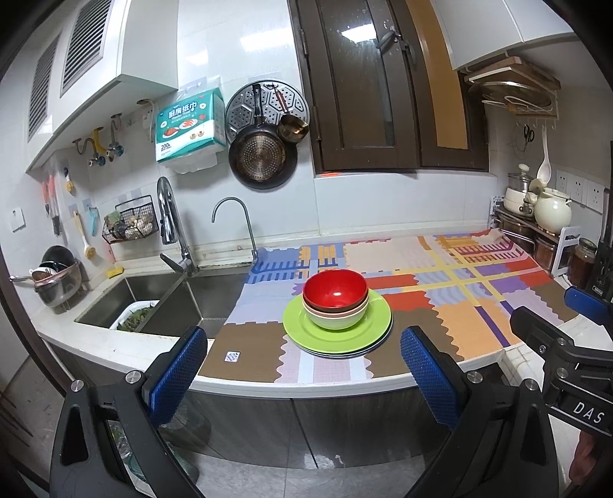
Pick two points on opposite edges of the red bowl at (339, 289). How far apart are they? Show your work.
Physical size ~ 11.8 cm
Edge pixels: (302, 295), (367, 286)
Apparent size = sqrt((367 - 302)**2 + (295 - 286)**2) = 66 px
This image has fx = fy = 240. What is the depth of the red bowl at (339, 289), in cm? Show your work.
Distance = focal length * physical size / apparent size = 240 * 11.8 / 66 = 42.9 cm
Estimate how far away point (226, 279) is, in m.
0.761
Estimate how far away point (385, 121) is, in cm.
64.7
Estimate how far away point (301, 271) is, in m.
0.677
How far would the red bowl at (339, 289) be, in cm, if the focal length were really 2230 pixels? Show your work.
Distance = focal length * physical size / apparent size = 2230 * 11.8 / 66 = 398.7 cm
